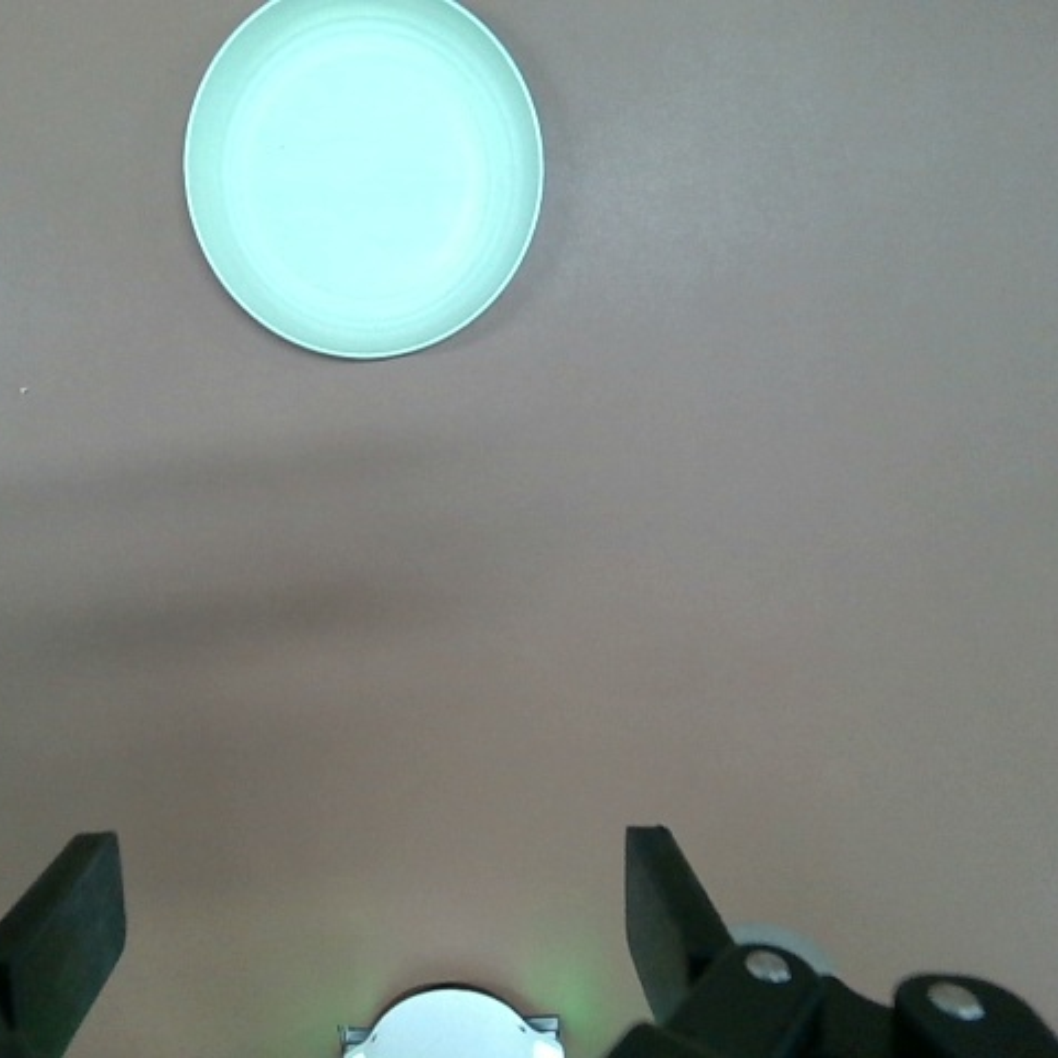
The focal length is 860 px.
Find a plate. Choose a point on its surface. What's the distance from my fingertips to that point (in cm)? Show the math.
Where the fingertips would meet: at (374, 843), depth ≈ 16.4 cm
Plate: at (364, 142), depth ≈ 54.3 cm
Forward = object depth - fingertip depth = 54.3 - 16.4 = 37.9 cm
Right of the fingertips ≈ -3.1 cm
Down from the fingertips ≈ -30.9 cm
Straight-line distance = sqrt(forward^2 + right^2 + down^2) = sqrt(37.9^2 + (-3.1)^2 + (-30.9)^2) = 49.0 cm
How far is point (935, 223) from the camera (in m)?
0.549
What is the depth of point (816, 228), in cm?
55.1
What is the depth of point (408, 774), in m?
0.654
